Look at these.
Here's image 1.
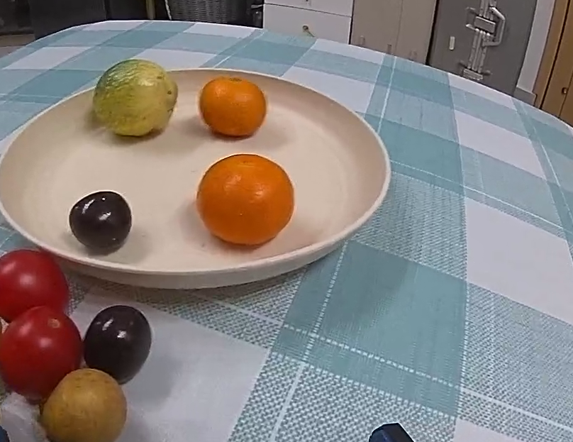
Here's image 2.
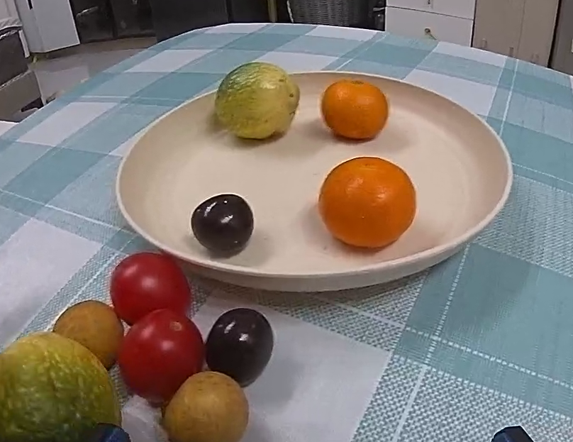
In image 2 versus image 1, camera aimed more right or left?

left

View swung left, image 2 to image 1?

no

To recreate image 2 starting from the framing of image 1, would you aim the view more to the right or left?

left

